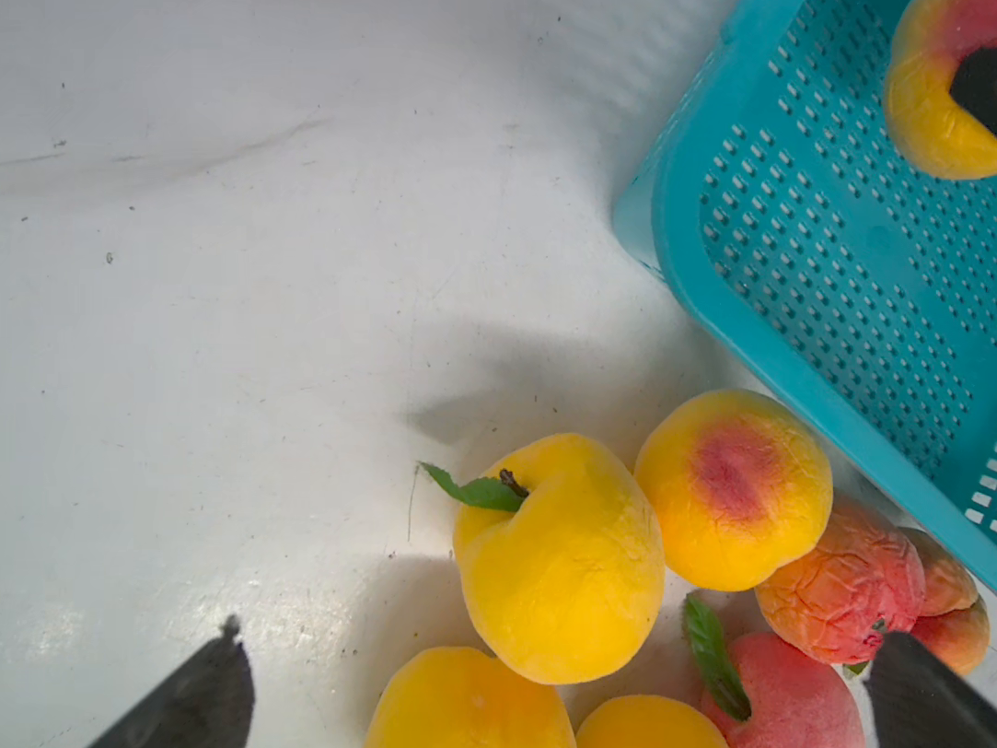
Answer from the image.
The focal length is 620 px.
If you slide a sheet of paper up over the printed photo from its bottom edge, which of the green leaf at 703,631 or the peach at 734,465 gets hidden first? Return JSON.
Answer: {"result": "the green leaf"}
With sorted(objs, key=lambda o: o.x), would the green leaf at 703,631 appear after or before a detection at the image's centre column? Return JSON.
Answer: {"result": "after"}
